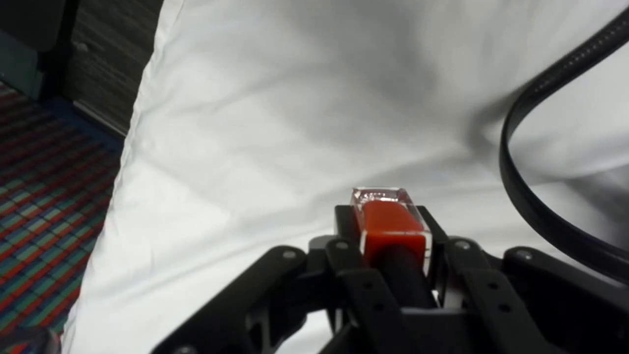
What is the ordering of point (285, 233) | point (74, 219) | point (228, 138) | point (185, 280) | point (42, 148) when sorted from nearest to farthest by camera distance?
point (228, 138) < point (285, 233) < point (185, 280) < point (74, 219) < point (42, 148)

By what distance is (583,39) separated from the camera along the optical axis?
0.198 metres

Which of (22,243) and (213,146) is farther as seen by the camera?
(22,243)

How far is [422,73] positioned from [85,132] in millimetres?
1262

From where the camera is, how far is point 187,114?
0.254 m

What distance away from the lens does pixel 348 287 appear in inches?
3.78

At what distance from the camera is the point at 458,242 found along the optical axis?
0.423 feet

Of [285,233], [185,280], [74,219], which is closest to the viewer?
[285,233]

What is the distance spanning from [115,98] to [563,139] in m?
1.367

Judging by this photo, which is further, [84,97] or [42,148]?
[84,97]

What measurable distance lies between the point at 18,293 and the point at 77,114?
67.2 centimetres

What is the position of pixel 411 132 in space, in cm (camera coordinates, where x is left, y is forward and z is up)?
(-6.3, 23.7, 3.0)

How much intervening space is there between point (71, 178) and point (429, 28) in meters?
1.118

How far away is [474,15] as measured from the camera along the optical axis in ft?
0.659

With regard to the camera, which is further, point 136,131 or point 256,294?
point 136,131

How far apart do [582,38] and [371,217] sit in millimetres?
162

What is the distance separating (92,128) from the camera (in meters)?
1.212

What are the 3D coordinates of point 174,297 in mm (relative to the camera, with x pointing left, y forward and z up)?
(135, 344, -113)

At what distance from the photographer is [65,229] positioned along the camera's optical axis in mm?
920

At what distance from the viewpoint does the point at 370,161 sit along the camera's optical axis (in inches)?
9.87

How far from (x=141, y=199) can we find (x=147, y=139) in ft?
0.181

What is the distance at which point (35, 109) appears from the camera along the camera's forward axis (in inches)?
44.68

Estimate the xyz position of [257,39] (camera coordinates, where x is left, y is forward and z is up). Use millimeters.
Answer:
(36, 224, 86)
